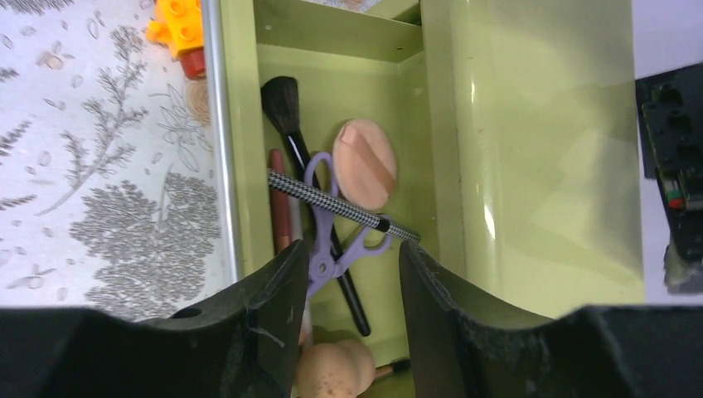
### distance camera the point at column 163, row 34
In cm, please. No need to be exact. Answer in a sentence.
Measured from the camera, the point at column 163, row 34 is 23 cm away.

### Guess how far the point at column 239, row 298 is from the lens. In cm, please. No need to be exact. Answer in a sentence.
The z-distance from the camera to the point at column 239, row 298 is 9 cm.

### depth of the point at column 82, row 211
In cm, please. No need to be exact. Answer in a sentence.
Measured from the camera, the point at column 82, row 211 is 22 cm away.

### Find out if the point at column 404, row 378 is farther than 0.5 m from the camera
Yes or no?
No.

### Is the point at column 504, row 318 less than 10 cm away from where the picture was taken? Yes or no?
Yes.

